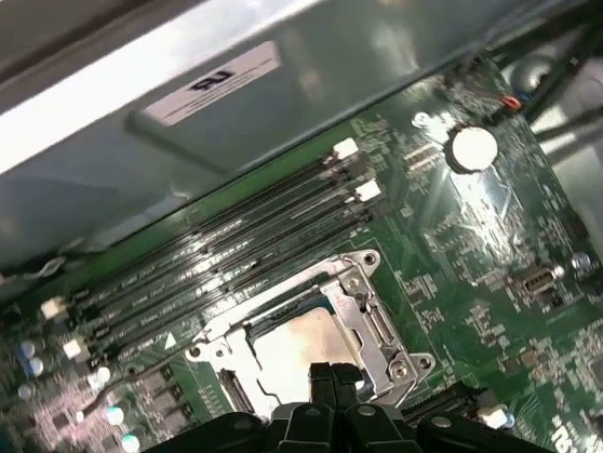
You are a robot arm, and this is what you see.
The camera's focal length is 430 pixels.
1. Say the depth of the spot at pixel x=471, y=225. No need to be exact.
20 cm.
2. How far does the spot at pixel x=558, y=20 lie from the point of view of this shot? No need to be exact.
21 cm.
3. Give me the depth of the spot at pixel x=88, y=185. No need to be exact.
12 cm.
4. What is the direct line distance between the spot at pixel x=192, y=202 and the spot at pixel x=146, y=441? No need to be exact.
12 cm.
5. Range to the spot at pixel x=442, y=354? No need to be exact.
20 cm.
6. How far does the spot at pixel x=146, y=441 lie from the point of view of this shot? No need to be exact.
21 cm.
